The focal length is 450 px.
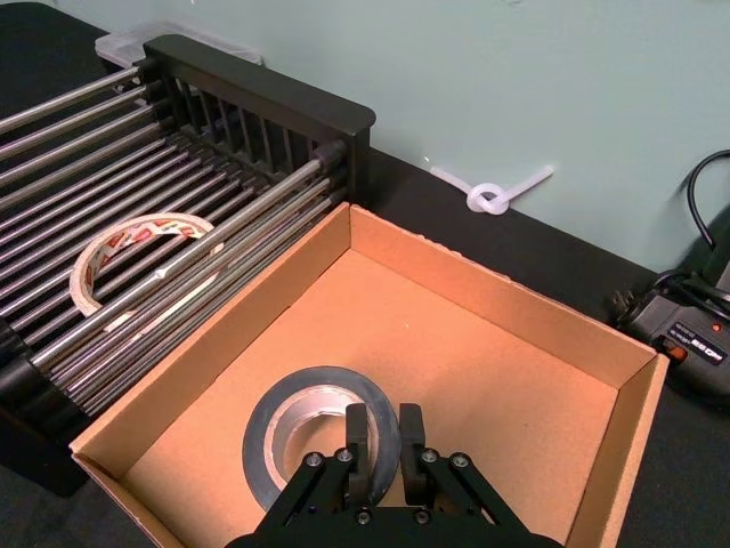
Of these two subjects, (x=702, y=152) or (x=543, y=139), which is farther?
(x=543, y=139)

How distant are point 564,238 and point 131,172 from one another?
34.0cm

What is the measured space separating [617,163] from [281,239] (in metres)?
0.21

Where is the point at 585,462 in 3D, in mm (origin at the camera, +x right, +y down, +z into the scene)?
(109, 91, 222)

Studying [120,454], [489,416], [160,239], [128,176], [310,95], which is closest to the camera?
[120,454]

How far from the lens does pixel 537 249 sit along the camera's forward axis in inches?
12.52

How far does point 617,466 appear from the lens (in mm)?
189

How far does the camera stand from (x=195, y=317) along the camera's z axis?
23.5cm

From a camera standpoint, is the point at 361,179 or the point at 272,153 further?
the point at 272,153

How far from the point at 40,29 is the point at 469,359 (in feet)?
2.30

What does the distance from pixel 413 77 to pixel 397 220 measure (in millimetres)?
106

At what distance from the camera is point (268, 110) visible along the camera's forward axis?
29.4cm

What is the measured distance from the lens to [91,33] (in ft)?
1.91

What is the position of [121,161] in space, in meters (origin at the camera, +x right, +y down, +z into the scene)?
(-0.203, -0.098, 0.367)

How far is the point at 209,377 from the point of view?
24.5 centimetres

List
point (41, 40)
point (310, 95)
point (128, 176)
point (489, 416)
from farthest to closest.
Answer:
point (41, 40) > point (128, 176) > point (310, 95) > point (489, 416)

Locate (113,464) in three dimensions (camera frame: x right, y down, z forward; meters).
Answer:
(-0.119, 0.086, 0.209)

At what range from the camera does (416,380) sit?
252 millimetres

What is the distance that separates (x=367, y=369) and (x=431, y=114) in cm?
20.1

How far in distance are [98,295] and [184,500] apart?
14.0 centimetres

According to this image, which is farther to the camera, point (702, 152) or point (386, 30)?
point (386, 30)

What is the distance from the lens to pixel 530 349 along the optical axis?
0.27 m

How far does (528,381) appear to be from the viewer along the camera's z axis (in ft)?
0.82
